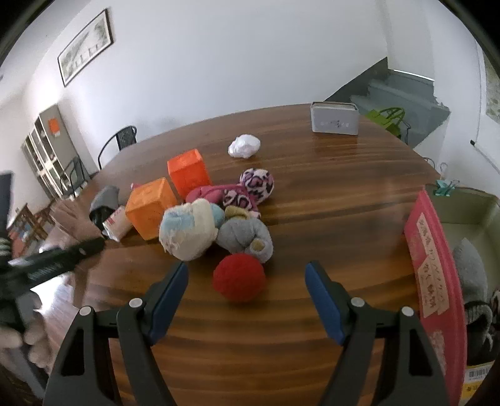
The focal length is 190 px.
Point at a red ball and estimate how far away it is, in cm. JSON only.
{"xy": [239, 278], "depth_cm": 13.3}
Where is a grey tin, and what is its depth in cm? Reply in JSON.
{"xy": [334, 119], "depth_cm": 34.5}
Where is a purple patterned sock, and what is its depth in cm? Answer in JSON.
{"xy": [256, 183], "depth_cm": 20.8}
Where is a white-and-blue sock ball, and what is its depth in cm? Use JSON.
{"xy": [187, 233], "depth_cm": 15.5}
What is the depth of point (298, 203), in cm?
22.8
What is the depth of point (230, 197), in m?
0.22
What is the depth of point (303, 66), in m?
1.30
